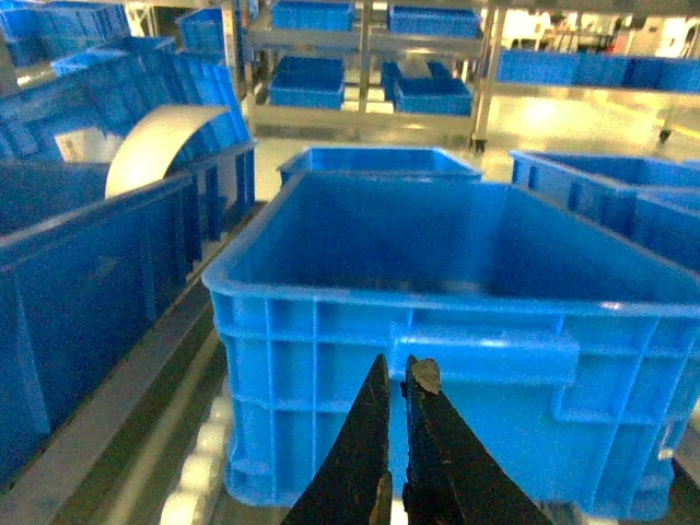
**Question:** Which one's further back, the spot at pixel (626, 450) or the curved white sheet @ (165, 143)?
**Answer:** curved white sheet @ (165, 143)

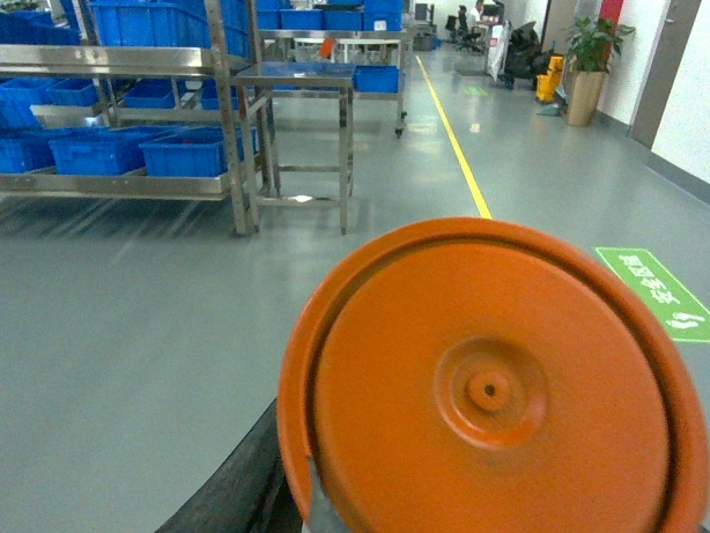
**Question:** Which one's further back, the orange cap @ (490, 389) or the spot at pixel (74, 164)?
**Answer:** spot at pixel (74, 164)

